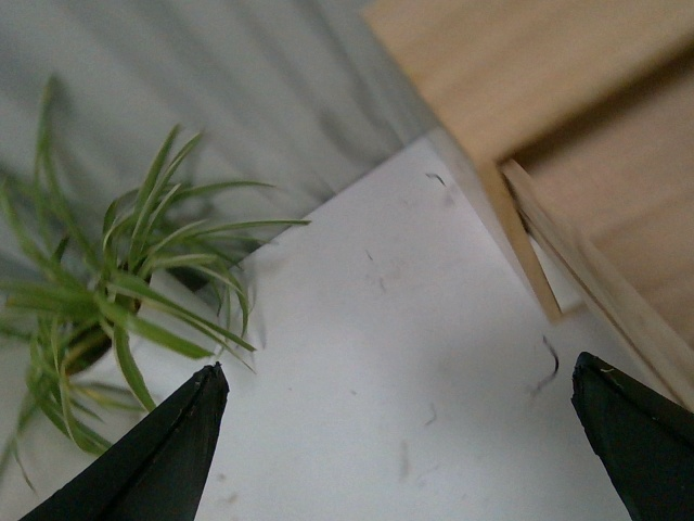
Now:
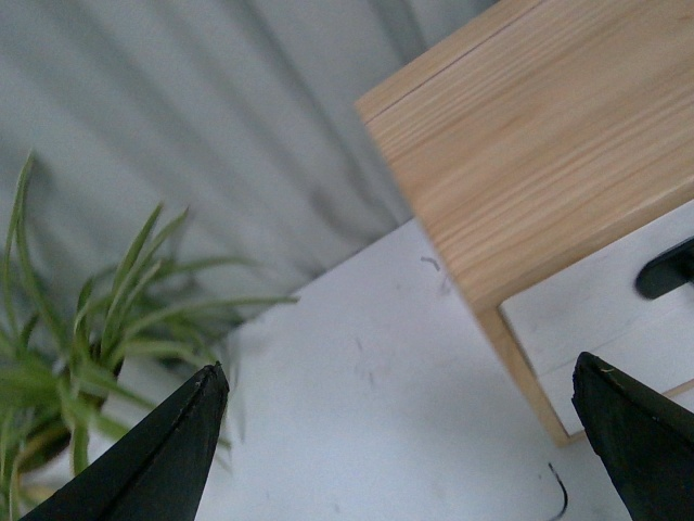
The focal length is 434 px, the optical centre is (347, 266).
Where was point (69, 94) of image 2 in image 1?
[85, 11]
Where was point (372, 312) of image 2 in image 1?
[381, 226]
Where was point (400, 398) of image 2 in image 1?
[409, 298]
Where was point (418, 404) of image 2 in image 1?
[425, 301]
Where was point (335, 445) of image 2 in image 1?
[350, 343]
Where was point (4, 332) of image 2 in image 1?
[42, 255]
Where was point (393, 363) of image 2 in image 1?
[401, 269]
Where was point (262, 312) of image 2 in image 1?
[277, 235]
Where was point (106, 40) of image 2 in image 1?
out of view
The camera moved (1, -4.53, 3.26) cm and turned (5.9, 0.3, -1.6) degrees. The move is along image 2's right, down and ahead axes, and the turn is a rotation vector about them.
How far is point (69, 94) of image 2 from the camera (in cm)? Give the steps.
In image 1: (85, 11)
Lens distortion: small
With the camera's turn undone = (85, 11) rotated by (-5.9, -0.3, 1.6) degrees = (102, 61)
Shift in x = 102 - 69 = 33 px
Pixels from centre = 102 - 347 = -245 px
Depth = (focal length * move right - pixels from centre * move ahead) / shift = (434 * 1 - (-245) * 3.26) / 33 = (434 - (-798.7)) / 33 = 1232.7 / 33 = 37.4 cm
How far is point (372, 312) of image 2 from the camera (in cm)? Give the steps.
In image 1: (381, 226)
Lens distortion: small
With the camera's turn undone = (381, 226) rotated by (-5.9, -0.3, 1.6) degrees = (379, 272)
Shift in y = 272 - 312 = -40 px
Pixels from centre = 272 - 266 = 6 px
Depth = (focal length * move down - pixels from centre * move ahead) / shift = (434 * (-4.53) - 6 * 3.26) / (-40) = (-1966.02 - 19.56) / (-40) = -1985.58 / (-40) = 49.6 cm
